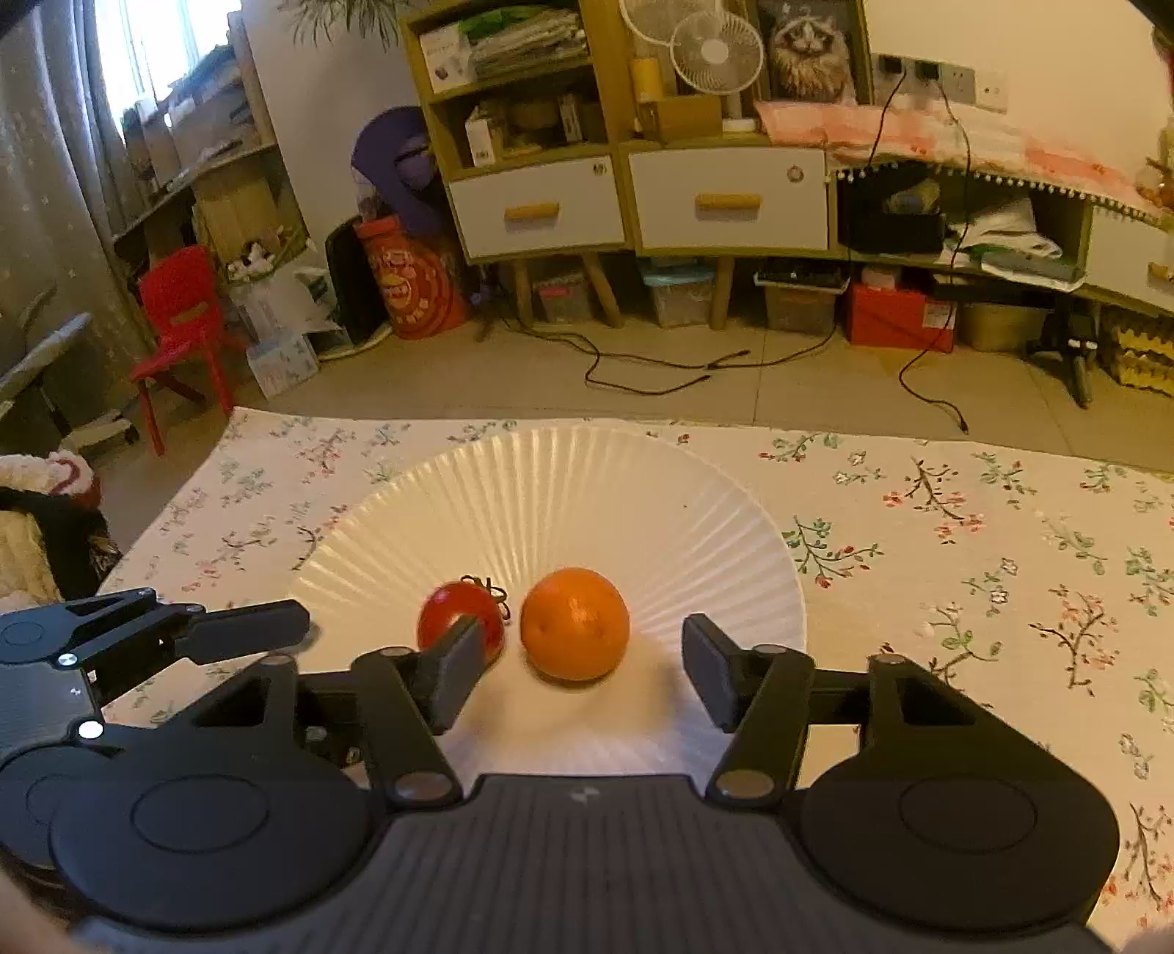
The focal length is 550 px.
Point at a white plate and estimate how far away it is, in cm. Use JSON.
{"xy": [511, 508], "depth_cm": 25.6}
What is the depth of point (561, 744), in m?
0.183
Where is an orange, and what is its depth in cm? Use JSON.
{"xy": [577, 627], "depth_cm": 18.2}
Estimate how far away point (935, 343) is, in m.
0.876
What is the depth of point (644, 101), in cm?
86.1
